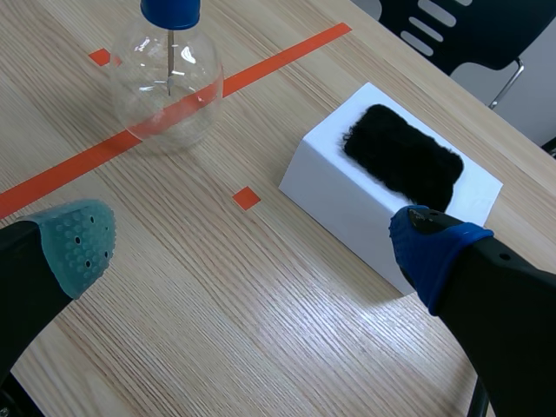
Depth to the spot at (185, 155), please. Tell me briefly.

The camera is separated from the spot at (185, 155) by 12.7 inches.

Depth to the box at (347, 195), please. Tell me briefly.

The camera is separated from the box at (347, 195) by 10.6 inches.

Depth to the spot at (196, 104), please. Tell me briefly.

The camera is separated from the spot at (196, 104) by 10.9 inches.

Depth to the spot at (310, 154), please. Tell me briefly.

The camera is separated from the spot at (310, 154) by 10.5 inches.

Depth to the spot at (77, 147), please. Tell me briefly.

The camera is separated from the spot at (77, 147) by 11.6 inches.

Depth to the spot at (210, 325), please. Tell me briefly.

The camera is separated from the spot at (210, 325) by 10.1 inches.

